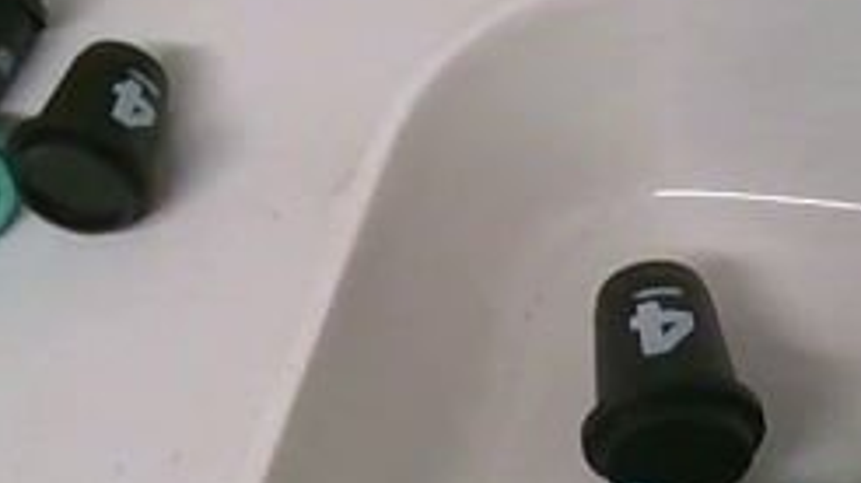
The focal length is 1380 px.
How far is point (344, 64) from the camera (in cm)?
36.2
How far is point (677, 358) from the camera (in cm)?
26.9
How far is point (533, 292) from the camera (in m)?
0.313
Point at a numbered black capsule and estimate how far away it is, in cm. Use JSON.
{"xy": [677, 428], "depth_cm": 26.8}
